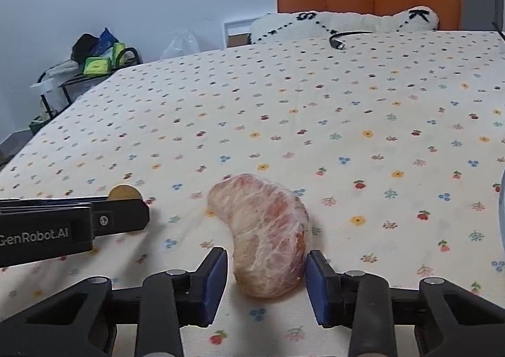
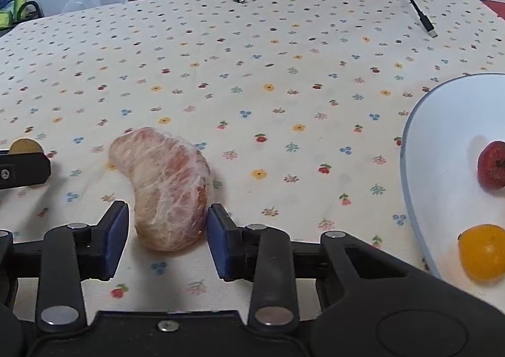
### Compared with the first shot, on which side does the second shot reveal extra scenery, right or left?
right

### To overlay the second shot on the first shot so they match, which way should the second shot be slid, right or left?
right

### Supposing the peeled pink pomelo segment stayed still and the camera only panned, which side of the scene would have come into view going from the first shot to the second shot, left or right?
right

